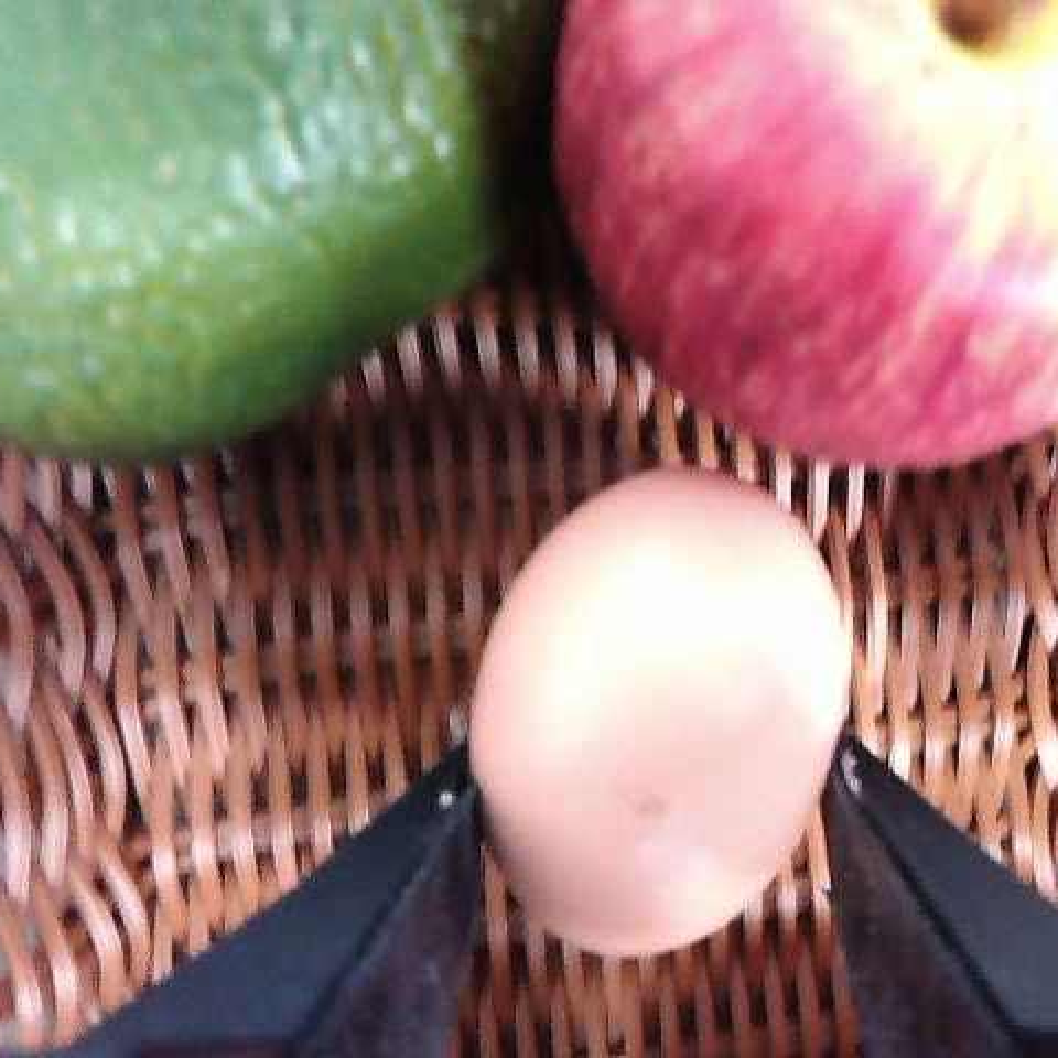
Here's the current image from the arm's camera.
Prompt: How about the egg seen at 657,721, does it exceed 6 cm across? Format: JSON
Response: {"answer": false}

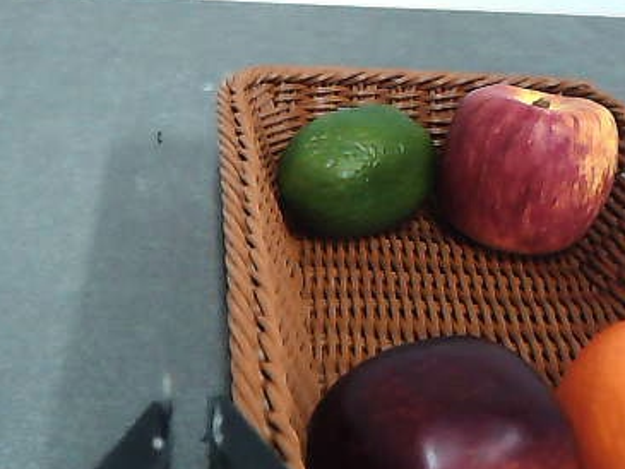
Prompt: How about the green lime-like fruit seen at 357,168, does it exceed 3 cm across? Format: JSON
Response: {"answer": true}

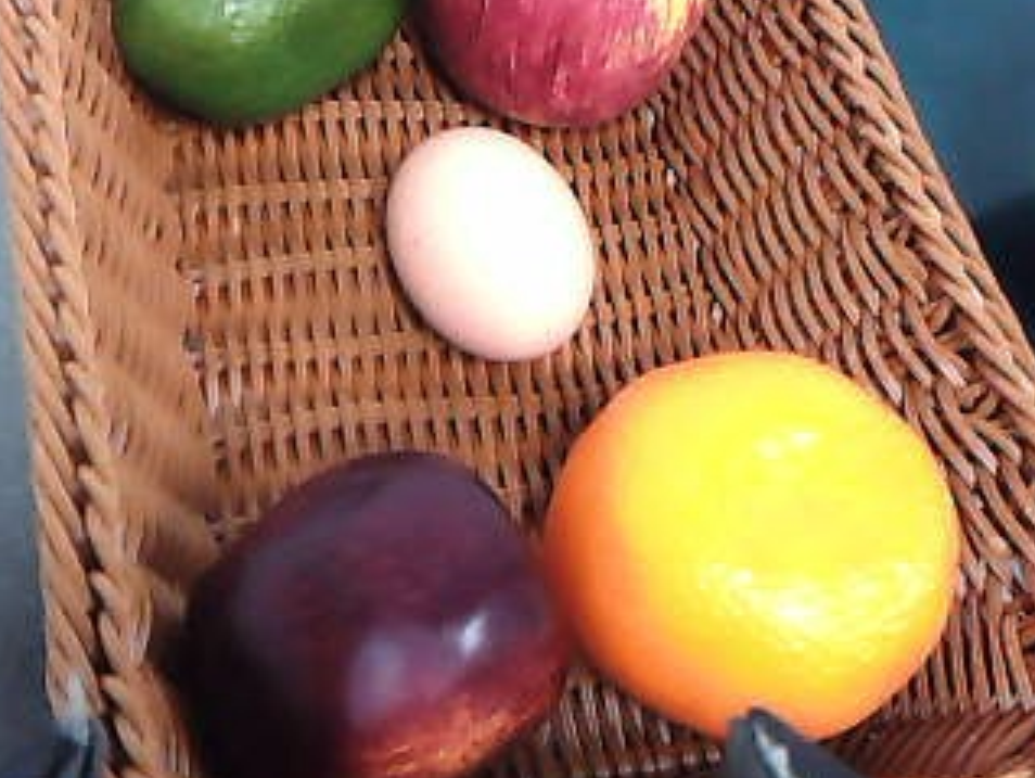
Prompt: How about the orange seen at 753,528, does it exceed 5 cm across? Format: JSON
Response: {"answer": true}

